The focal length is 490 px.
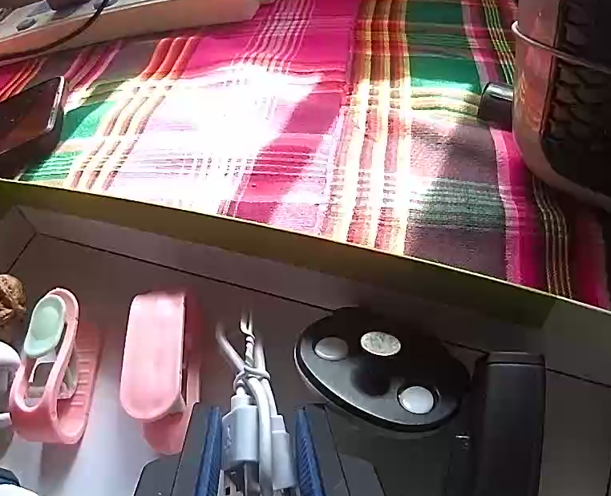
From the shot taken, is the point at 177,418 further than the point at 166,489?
Yes

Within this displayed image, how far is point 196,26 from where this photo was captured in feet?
1.015

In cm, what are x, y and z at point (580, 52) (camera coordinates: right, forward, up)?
(8.6, 12.6, 6.1)

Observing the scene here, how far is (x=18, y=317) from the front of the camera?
157 mm

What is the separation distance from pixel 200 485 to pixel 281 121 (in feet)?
0.574

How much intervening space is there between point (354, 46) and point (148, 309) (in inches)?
7.79

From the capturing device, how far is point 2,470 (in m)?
0.114

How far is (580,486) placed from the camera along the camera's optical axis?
0.111 meters

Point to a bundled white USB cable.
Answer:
[252,428]

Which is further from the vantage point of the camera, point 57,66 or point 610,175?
point 57,66

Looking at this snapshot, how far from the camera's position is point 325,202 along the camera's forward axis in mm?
189

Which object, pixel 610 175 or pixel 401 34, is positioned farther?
pixel 401 34

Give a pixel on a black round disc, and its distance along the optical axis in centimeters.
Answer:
(381, 372), 12.1 centimeters

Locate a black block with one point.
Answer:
(501, 440)

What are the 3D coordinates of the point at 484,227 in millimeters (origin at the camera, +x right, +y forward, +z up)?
(65, 172, 8)

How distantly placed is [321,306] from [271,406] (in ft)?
0.141

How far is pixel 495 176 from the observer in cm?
18.8

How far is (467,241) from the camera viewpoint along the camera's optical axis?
0.552ft

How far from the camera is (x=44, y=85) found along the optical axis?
0.275 m

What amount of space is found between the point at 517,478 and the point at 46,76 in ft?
1.208
